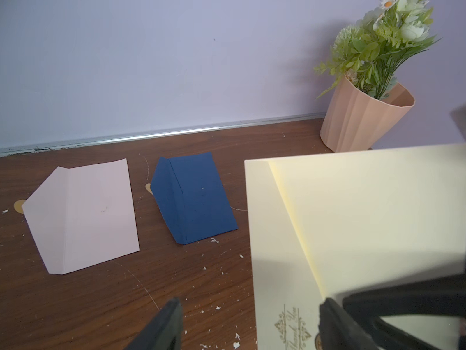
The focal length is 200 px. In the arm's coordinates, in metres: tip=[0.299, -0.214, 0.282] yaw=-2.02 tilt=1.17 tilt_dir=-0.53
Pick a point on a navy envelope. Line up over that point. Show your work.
Navy envelope: at (199, 199)
Going straight down, the gripper lands at: (214, 343)
Offset right in the image ≈ -0.061 m
Offset up in the image ≈ 0.236 m
Image right, in the arm's axes = (cos(yaw), sin(yaw)) = (cos(-2.02), sin(-2.02)) = (-0.434, -0.901)
Image up, in the arm's axes = (-sin(yaw), cos(yaw)) = (0.901, -0.434)
Move = offset right · image right + offset up · image up = -0.061 · (-0.434, -0.901) + 0.236 · (0.901, -0.434) = (0.239, -0.047) m
Goal = tip + move = (0.299, -0.214) + (0.239, -0.047) = (0.538, -0.261) m
Length of the move = √(0.239² + (-0.047)²) = 0.244 m
Lined up to begin with (within 0.02 m)? 0.244 ≥ 0.02, so no
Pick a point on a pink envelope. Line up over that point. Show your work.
Pink envelope: at (84, 212)
Going straight down, the gripper lands at: (214, 343)
Offset right in the image ≈ -0.267 m
Offset up in the image ≈ 0.184 m
Image right, in the arm's axes = (cos(yaw), sin(yaw)) = (cos(-2.02), sin(-2.02)) = (-0.434, -0.901)
Image up, in the arm's axes = (-sin(yaw), cos(yaw)) = (0.901, -0.434)
Move = offset right · image right + offset up · image up = -0.267 · (-0.434, -0.901) + 0.184 · (0.901, -0.434) = (0.282, 0.161) m
Goal = tip + move = (0.299, -0.214) + (0.282, 0.161) = (0.581, -0.053) m
Length of the move = √(0.282² + 0.161²) = 0.325 m
Lined up to begin with (within 0.02 m)? 0.325 ≥ 0.02, so no
